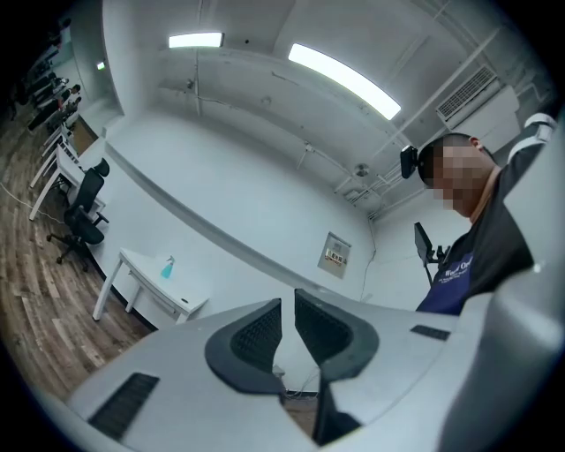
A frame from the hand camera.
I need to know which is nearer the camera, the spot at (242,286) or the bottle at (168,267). The bottle at (168,267) is closer to the camera.
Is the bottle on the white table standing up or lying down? It is standing upright.
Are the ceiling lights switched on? Yes, the long ceiling lights are glowing brightly.
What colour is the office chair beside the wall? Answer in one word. Black
